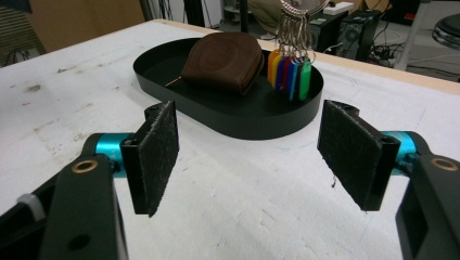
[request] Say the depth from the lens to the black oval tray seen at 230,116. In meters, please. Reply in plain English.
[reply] The black oval tray seen at 230,116 has a depth from the camera of 0.235 m.
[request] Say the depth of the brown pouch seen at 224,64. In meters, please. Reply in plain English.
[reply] The brown pouch seen at 224,64 has a depth from the camera of 0.308 m.
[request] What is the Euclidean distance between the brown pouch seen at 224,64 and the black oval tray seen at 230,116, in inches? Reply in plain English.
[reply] The vector from the brown pouch seen at 224,64 to the black oval tray seen at 230,116 has a length of 4.1 in.
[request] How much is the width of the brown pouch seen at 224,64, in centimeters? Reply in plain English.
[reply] Width-wise, the brown pouch seen at 224,64 comes in at 10.7 cm.
